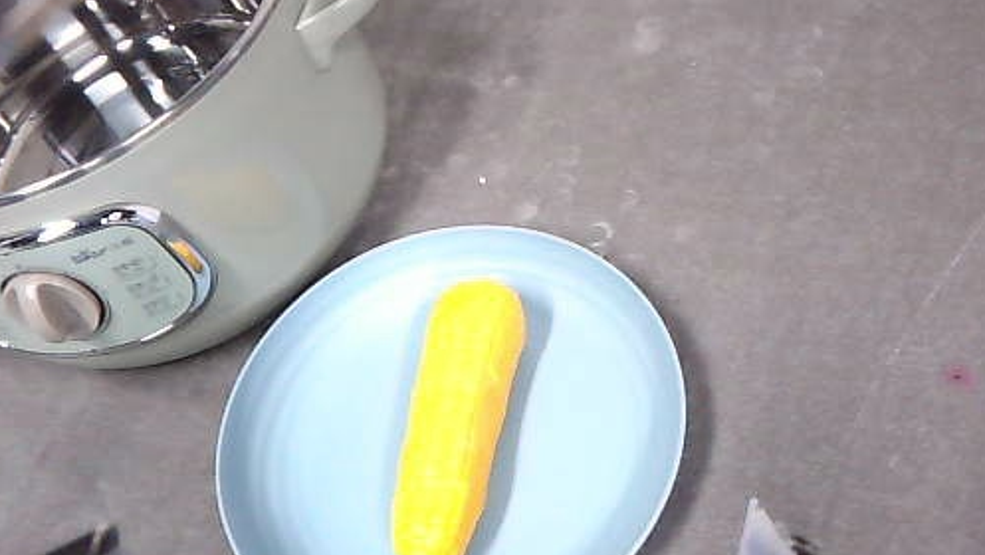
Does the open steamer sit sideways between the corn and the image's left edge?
yes
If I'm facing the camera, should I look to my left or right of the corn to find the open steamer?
right
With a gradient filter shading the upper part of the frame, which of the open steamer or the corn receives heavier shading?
the open steamer
